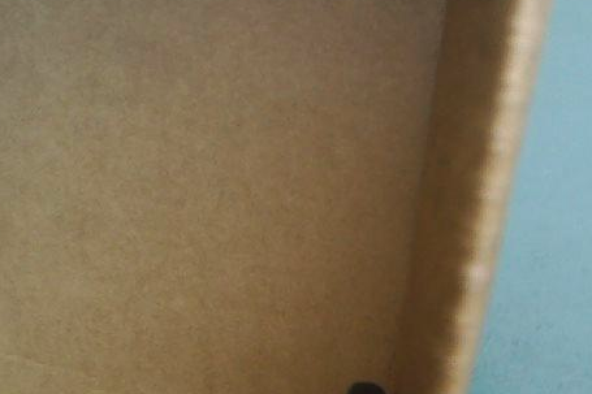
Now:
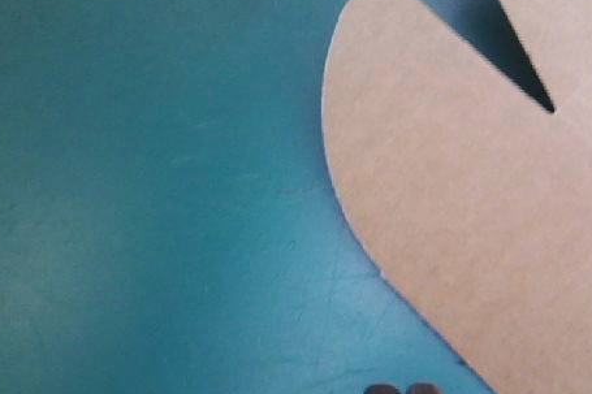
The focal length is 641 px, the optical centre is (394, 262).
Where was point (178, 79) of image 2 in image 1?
out of view
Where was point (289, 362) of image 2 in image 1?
out of view
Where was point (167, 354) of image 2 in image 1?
out of view
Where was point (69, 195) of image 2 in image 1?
out of view
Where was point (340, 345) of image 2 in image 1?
out of view
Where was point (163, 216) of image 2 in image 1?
out of view
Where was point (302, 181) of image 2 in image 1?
out of view
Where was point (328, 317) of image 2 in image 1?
out of view
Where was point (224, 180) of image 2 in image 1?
out of view
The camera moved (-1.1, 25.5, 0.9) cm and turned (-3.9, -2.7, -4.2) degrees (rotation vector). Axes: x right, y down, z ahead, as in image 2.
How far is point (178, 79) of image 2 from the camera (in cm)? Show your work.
Match in image 1: out of view, so can't triangulate
Depth by eye ≈ 30.6 cm
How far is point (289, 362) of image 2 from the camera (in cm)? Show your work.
Match in image 1: out of view, so can't triangulate
Depth by eye ≈ 28.2 cm
